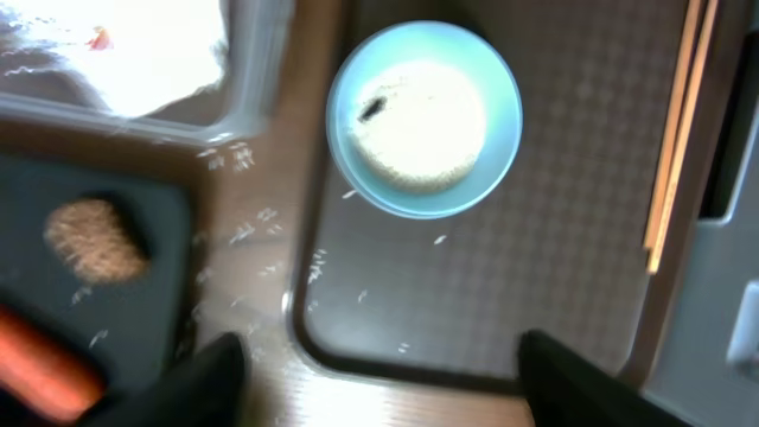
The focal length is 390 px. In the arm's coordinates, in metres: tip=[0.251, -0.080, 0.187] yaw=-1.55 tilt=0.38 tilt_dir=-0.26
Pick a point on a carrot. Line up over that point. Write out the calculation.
Carrot: pixel (51, 381)
Spot straight below the gripper: (352, 235)
Offset right in the picture ≈ -0.207 m
Offset up in the picture ≈ -0.097 m
Picture right, in the arm's axes = (cos(yaw), sin(yaw)) = (cos(-1.55), sin(-1.55)) = (0.021, -1.000)
Picture up, in the arm's axes = (-sin(yaw), cos(yaw)) = (1.000, 0.021)
Move = offset right × picture right + offset up × picture up = -0.207 × (0.021, -1.000) + (-0.097) × (1.000, 0.021) = (-0.101, 0.205) m
Goal = tip + move = (0.251, -0.080) + (-0.101, 0.205) = (0.150, 0.125) m
Length of the move = √((-0.101)² + 0.205²) = 0.229 m
Lined up before the move (within 0.02 m)? 0.229 ≥ 0.02, so no
